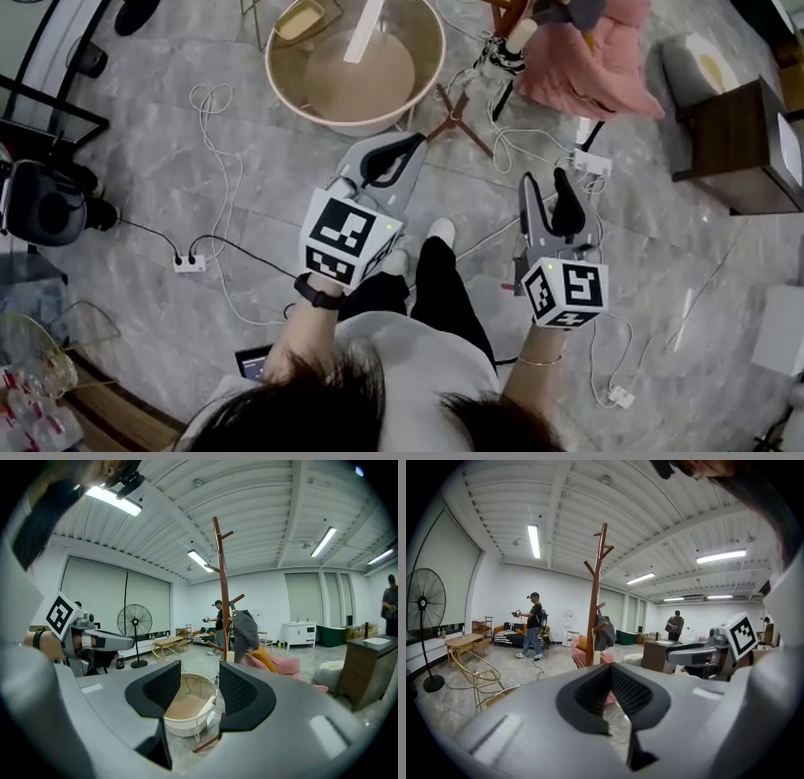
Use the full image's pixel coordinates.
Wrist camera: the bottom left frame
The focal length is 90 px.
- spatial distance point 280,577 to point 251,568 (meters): 1.07
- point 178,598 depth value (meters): 3.81
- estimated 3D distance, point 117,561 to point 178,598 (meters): 2.48
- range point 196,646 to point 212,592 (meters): 2.30
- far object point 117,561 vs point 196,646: point 196,646
